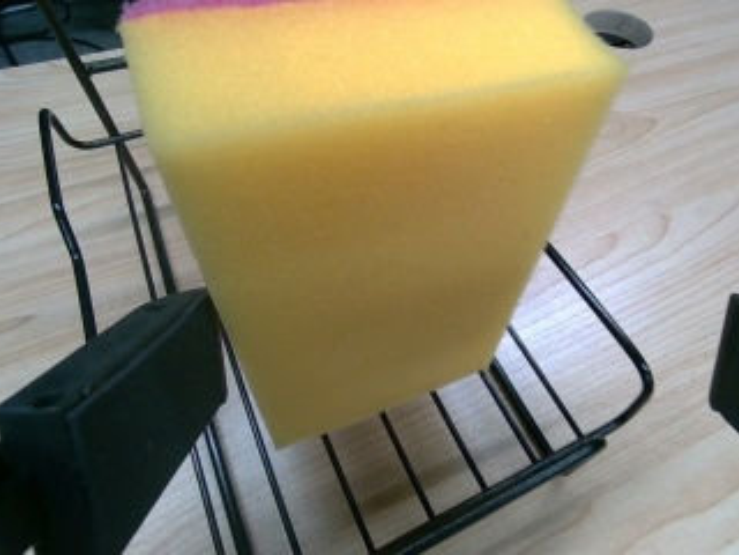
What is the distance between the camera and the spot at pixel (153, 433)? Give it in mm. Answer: 72mm
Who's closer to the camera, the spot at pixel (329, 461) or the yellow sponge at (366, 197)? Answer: the yellow sponge at (366, 197)
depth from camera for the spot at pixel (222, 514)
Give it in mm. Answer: 171mm
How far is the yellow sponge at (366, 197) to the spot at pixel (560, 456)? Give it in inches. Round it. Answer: 4in
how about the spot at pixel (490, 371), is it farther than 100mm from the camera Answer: yes
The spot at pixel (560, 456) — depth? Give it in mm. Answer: 134mm
